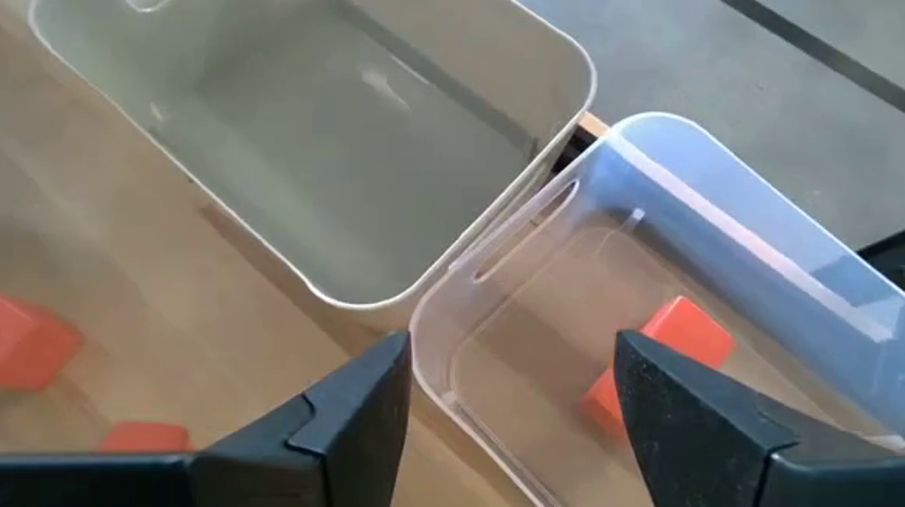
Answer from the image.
* **fingertip plane to the red block near (20, 343):** 3.2 in
* **fingertip plane to the orange cube near (680, 326):** 3.6 in
* **the red block near (20, 343) horizontal offset from tool tip:** Left: 7.6 in
* **TCP lateral offset to the orange cube near (680, 326):** Right: 3.0 in
